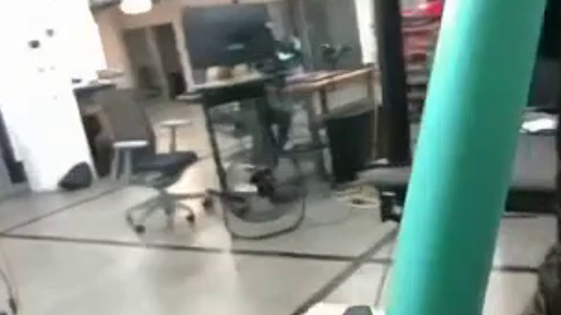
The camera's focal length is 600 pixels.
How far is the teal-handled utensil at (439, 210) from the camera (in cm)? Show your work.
Physical size ≈ 1.2 cm
Edge pixels: (405, 205), (498, 221)
Apparent size = sqrt((498 - 405)^2 + (221 - 205)^2) = 94 px
Depth = focal length * physical size / apparent size = 600 * 1.2 / 94 = 7.7 cm
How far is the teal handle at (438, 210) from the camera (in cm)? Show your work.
Physical size ≈ 1.2 cm
Edge pixels: (405, 205), (499, 221)
Apparent size = sqrt((499 - 405)^2 + (221 - 205)^2) = 95 px
Depth = focal length * physical size / apparent size = 600 * 1.2 / 95 = 7.6 cm
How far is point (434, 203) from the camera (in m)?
0.077
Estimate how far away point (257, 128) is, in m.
4.424
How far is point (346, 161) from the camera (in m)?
4.608
